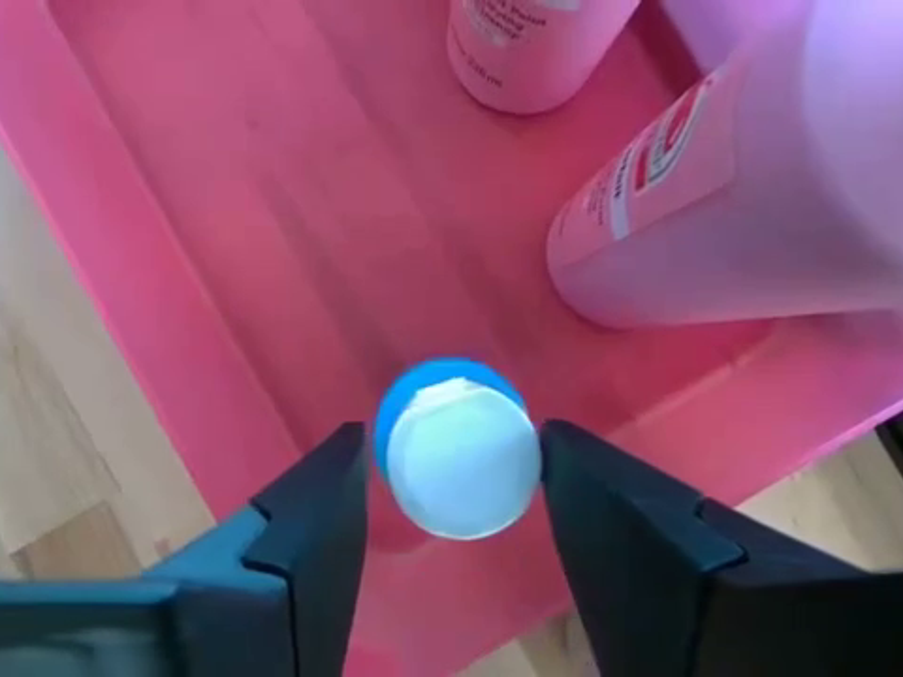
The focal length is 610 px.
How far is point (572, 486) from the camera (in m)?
0.089
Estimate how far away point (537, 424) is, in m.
0.204
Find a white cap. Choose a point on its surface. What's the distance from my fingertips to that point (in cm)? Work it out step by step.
Where the fingertips would meet: at (466, 441), depth ≈ 10.9 cm
White cap: at (450, 452), depth ≈ 10.3 cm
Ahead = object depth - fingertip depth = 10.3 - 10.9 = -0.6 cm
Right of the fingertips ≈ -0.3 cm
Down from the fingertips ≈ 0.1 cm
Distance = √(ahead² + right² + down²) = √((-0.6)² + (-0.3)² + 0.1²) = 0.7 cm
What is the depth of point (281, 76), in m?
0.206
